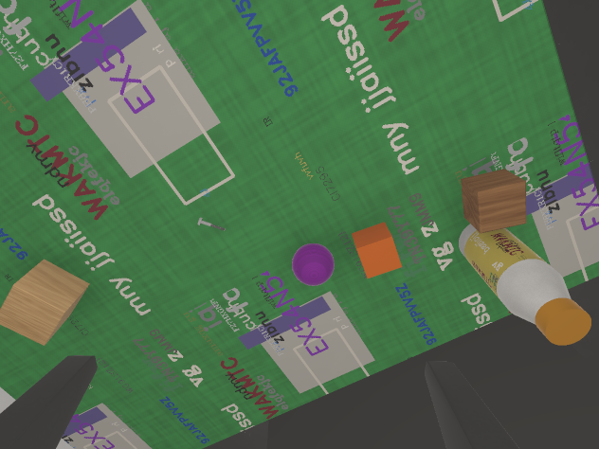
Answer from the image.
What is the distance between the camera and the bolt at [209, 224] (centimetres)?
37.2

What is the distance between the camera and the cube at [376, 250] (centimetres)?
35.4

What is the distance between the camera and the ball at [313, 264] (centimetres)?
35.4

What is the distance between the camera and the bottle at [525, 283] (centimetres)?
29.0

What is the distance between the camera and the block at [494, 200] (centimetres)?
33.0

